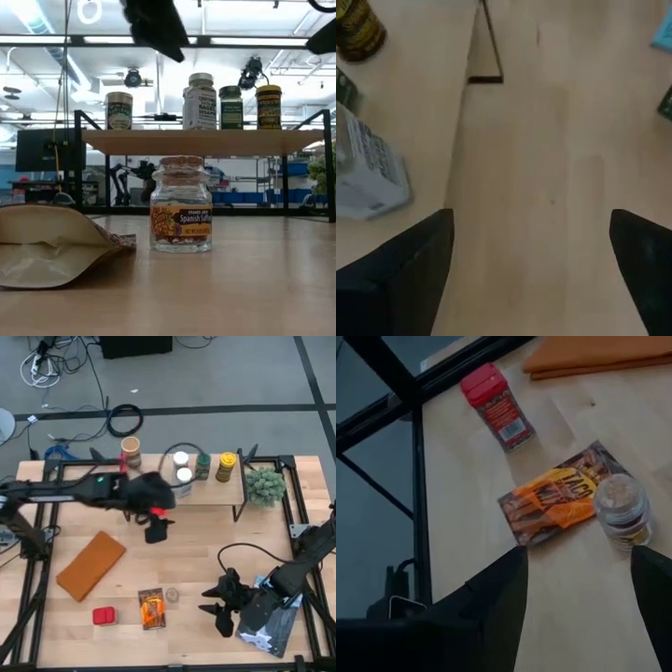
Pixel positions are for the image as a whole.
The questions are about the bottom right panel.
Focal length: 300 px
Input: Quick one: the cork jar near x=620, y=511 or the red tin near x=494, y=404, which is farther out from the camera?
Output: The red tin
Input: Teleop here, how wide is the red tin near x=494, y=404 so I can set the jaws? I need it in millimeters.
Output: 44 millimeters
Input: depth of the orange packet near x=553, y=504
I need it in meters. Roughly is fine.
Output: 0.29 meters
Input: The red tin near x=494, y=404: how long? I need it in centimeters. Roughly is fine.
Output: 9 centimeters
